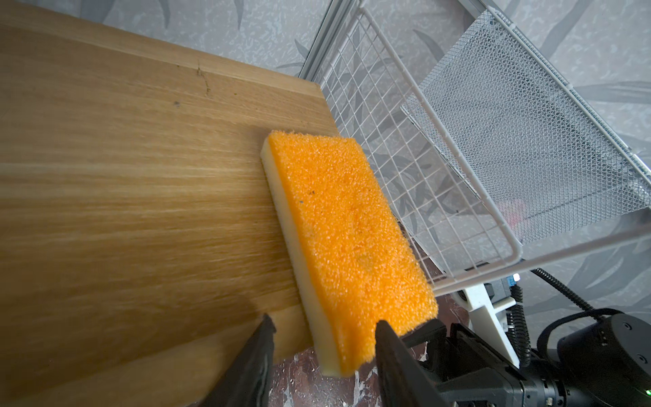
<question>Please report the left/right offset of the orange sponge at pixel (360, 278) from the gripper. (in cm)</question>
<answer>right by 1.9 centimeters</answer>
